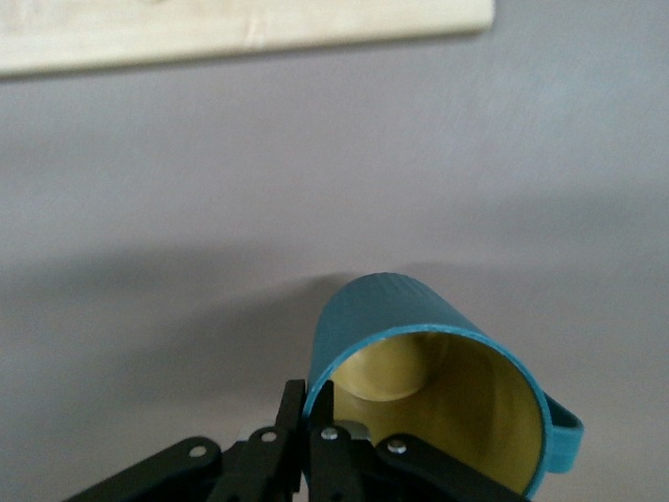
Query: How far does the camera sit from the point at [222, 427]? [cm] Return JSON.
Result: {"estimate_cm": 29.1}
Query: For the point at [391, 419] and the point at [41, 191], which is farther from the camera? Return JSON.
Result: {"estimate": "point at [41, 191]"}
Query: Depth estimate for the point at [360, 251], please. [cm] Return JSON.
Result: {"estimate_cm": 27.5}
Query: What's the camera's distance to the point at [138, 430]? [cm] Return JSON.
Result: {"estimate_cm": 29.1}
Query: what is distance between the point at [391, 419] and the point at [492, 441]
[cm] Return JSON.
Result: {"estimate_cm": 6.0}
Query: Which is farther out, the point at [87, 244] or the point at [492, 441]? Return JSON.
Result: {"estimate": "point at [87, 244]"}
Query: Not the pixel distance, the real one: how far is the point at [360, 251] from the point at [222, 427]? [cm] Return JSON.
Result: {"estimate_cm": 16.1}
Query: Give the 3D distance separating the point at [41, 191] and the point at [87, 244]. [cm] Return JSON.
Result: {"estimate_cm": 4.3}
